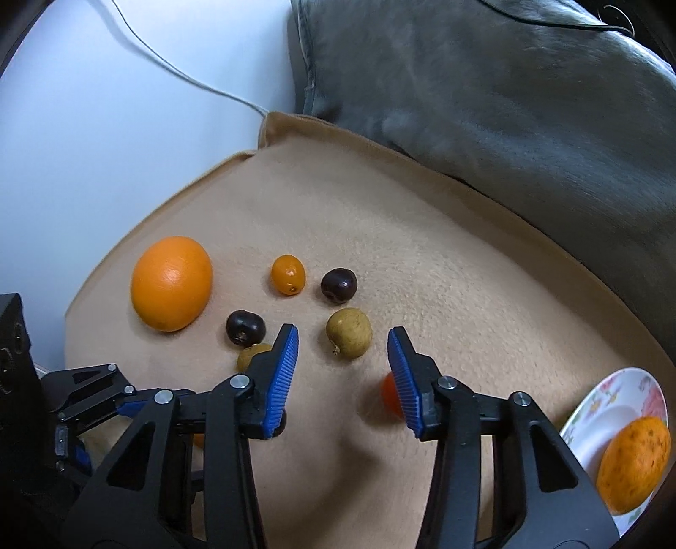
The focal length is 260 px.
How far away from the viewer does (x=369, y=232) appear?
0.20 metres

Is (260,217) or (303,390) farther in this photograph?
(260,217)

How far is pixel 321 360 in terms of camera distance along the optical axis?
0.507ft

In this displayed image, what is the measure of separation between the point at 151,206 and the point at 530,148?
37.0 centimetres

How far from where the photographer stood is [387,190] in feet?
0.73

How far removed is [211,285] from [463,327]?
7.18 inches

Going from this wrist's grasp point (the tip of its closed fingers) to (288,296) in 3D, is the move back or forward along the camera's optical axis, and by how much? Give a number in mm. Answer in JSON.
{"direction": "forward", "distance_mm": 53}

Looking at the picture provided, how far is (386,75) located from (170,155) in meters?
0.24

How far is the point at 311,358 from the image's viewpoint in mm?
156

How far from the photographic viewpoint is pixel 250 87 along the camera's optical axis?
24.3 centimetres

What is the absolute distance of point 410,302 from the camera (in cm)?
16.6

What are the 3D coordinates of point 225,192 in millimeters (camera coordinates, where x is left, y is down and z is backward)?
(126, -82, -262)

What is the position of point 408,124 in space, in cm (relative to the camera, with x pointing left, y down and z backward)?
(-6.1, -12.8, -20.4)

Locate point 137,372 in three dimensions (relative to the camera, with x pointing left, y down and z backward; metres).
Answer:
(0.169, 0.089, -0.155)

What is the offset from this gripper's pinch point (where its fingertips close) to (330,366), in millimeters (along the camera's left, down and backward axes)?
(7, 25, -22)

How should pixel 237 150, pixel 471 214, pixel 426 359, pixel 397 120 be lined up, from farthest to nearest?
1. pixel 237 150
2. pixel 397 120
3. pixel 471 214
4. pixel 426 359

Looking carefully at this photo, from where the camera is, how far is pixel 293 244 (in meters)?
0.21

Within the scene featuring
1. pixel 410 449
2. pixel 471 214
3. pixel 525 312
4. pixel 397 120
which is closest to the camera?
pixel 410 449

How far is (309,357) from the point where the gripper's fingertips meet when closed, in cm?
4.0

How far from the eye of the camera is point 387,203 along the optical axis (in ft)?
0.70

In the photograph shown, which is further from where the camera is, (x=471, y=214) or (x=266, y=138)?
(x=266, y=138)

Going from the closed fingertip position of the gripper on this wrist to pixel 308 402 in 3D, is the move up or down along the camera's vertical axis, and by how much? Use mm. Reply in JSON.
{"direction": "down", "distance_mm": 45}

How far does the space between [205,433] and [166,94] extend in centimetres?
29.9

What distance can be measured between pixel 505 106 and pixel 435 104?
6.0 cm

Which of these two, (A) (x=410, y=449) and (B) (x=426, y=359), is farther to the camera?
(A) (x=410, y=449)

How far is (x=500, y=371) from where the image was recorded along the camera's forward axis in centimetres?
12.9

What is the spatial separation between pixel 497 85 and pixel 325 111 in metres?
0.20
